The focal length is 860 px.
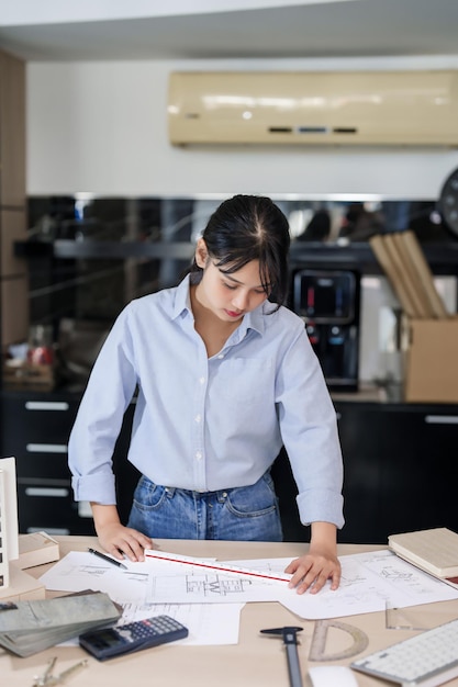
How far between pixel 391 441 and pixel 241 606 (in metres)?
2.02

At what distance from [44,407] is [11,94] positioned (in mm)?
1391

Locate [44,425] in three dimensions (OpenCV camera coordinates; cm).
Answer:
(-75, 33, 352)

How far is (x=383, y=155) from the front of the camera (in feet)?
12.3

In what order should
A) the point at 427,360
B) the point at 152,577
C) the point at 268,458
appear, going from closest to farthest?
1. the point at 152,577
2. the point at 268,458
3. the point at 427,360

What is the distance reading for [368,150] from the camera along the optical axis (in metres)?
3.74

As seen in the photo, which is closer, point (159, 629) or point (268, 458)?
point (159, 629)

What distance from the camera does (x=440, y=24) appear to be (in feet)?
10.3

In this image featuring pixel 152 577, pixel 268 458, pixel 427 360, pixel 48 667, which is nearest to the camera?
pixel 48 667

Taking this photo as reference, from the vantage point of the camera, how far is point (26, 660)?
1290 mm

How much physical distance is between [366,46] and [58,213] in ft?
5.03

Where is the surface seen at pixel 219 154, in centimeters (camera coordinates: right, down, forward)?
(-4, -84, 383)

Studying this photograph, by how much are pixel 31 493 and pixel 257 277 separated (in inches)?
86.7

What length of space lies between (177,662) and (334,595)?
37 centimetres

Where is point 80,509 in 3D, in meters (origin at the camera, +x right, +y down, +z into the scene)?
(-0.61, 0.68, 3.54)

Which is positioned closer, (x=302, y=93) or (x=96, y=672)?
(x=96, y=672)

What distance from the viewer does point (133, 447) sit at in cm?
191

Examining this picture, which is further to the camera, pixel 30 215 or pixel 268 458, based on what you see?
pixel 30 215

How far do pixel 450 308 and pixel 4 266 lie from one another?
1.97 metres

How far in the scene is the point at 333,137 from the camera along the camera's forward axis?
3.51 metres

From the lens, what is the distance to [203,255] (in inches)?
69.2

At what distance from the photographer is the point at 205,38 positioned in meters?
3.41

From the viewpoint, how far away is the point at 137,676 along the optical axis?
1255mm
